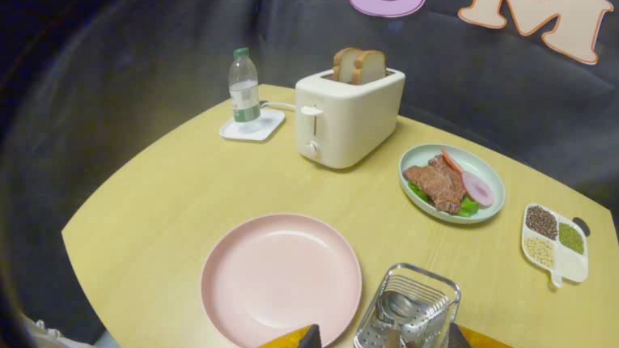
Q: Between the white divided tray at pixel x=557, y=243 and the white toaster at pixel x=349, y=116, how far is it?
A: It's about 42.1 cm.
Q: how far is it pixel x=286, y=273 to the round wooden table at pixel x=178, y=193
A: Around 29.9 cm, point to point.
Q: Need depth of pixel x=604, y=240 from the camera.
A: Pixel x=604, y=240 sits about 26.9 cm away.
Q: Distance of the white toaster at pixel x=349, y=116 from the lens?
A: Depth: 39.5 cm.
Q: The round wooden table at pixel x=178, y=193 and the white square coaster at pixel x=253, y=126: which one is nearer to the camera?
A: The round wooden table sits closer.
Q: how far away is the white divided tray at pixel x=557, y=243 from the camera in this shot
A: 27.8 cm or so.
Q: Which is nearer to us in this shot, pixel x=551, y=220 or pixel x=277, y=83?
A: Pixel x=551, y=220.
